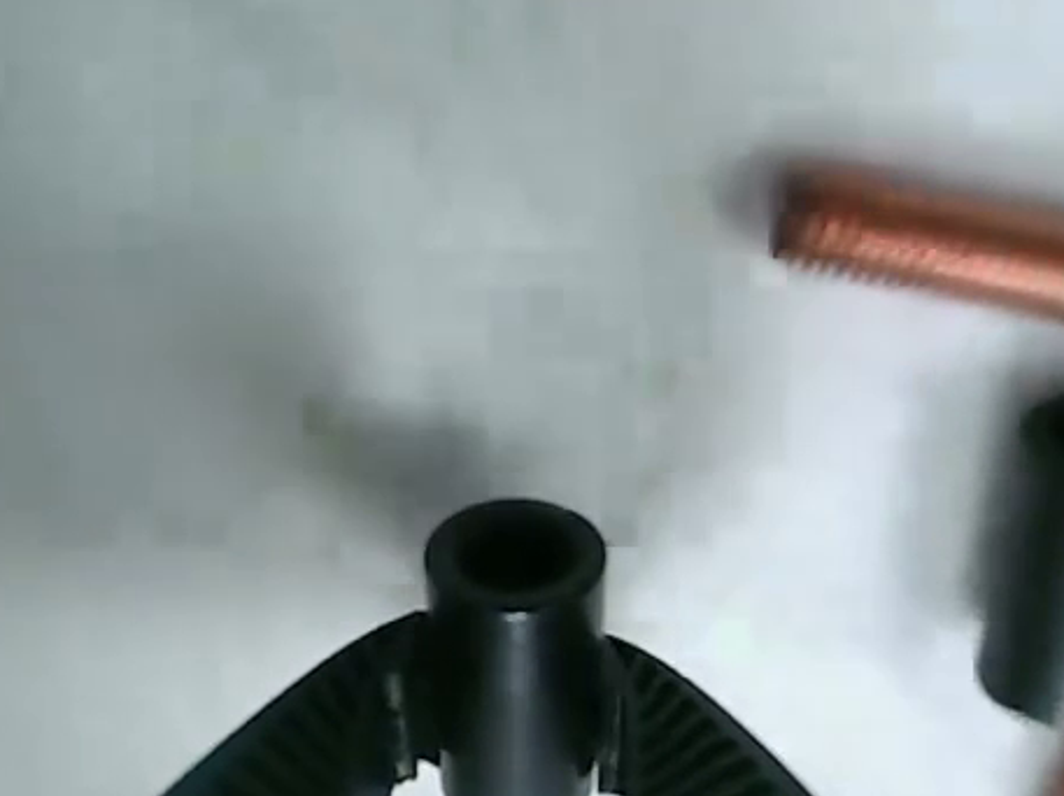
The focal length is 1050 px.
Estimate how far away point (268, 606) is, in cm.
14.0
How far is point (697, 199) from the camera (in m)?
0.105
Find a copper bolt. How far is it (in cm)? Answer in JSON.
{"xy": [988, 252], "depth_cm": 9.9}
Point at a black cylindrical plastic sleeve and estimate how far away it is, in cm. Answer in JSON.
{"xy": [513, 638], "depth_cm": 10.9}
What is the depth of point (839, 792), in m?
0.149
